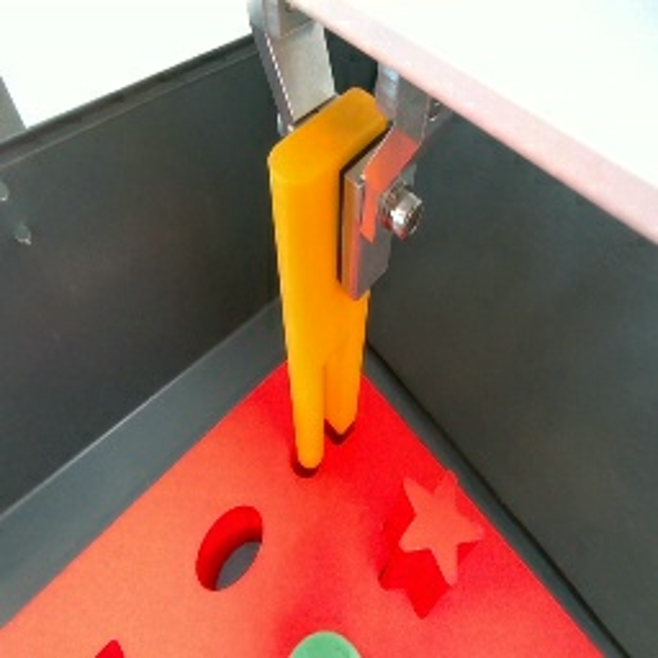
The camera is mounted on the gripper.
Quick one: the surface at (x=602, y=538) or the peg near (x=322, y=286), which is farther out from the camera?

The surface at (x=602, y=538)

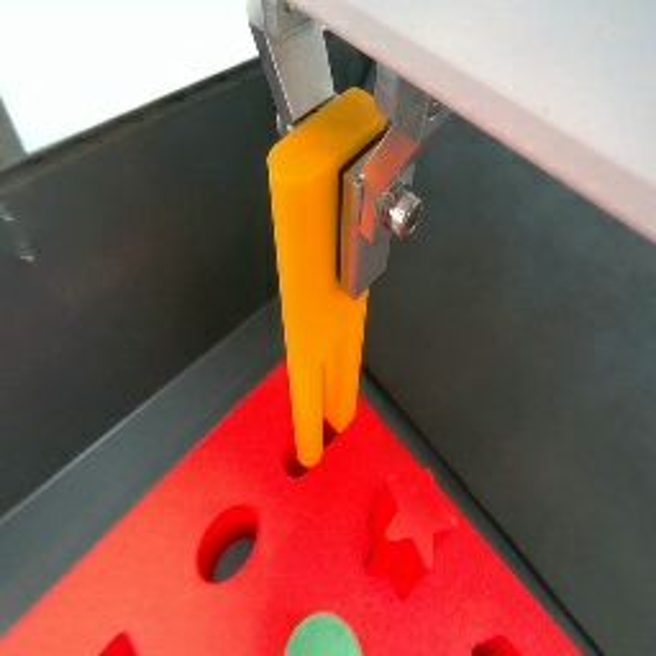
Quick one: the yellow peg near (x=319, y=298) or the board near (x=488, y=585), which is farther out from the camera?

The board

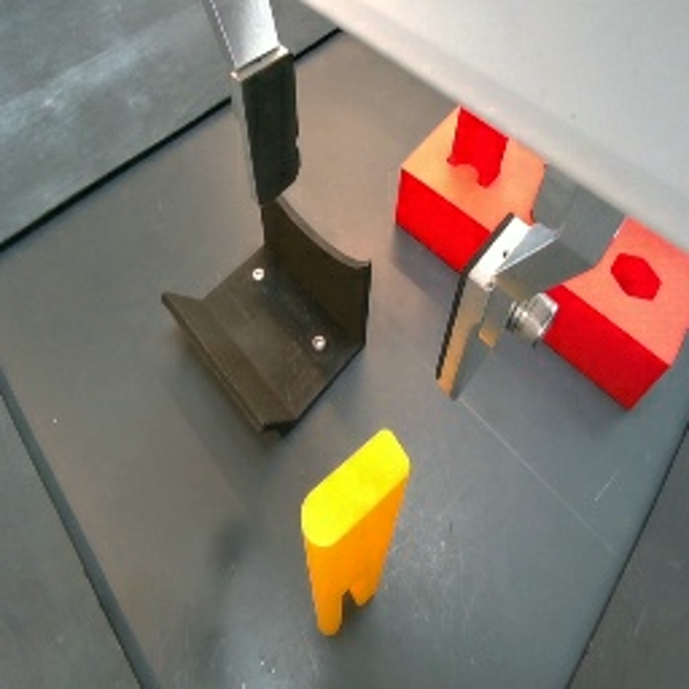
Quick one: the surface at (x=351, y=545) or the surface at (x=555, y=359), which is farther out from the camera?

The surface at (x=555, y=359)

